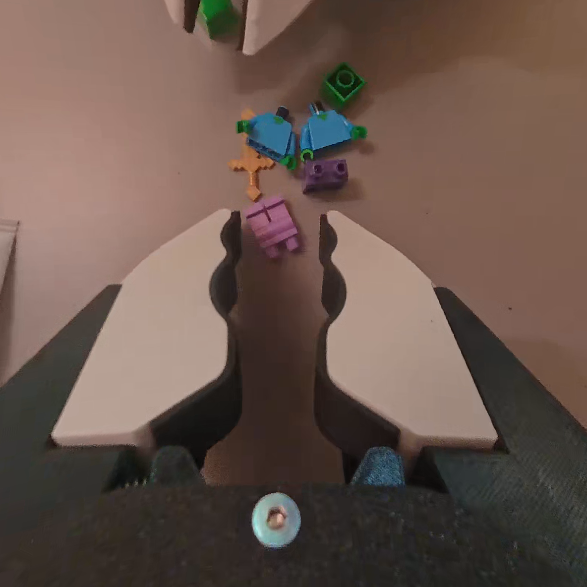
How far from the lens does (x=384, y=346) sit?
81 mm

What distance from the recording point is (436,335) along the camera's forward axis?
83 mm

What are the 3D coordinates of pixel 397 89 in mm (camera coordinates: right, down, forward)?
(43, -84, 154)

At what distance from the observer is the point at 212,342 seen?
79 mm

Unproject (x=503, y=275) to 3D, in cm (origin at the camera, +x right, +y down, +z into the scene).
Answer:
(8.2, -0.8, 15.9)

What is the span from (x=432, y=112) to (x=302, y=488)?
151mm

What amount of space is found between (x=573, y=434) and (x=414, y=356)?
26 mm

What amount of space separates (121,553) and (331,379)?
0.128 feet

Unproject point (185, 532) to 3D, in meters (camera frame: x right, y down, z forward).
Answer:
(-0.013, 0.028, 0.051)

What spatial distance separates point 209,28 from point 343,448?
0.151 m

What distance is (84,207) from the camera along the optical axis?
146 millimetres

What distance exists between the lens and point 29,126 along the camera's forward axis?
144 millimetres

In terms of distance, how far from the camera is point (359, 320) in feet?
0.282

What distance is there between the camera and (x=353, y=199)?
6.06 inches

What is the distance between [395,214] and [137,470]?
0.125 m

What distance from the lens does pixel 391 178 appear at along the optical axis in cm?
15.5

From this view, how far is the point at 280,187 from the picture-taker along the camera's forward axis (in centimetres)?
15.2
